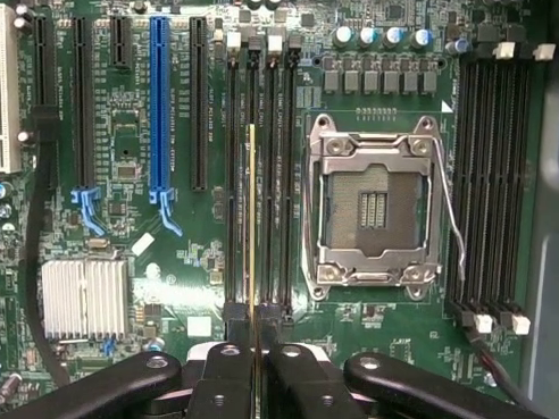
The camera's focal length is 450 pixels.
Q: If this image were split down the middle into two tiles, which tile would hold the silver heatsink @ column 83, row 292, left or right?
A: left
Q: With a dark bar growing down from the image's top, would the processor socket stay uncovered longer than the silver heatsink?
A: no
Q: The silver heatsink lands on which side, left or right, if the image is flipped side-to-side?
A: right
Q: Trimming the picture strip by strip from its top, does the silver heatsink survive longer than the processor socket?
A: yes
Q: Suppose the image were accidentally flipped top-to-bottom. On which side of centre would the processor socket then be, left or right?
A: right
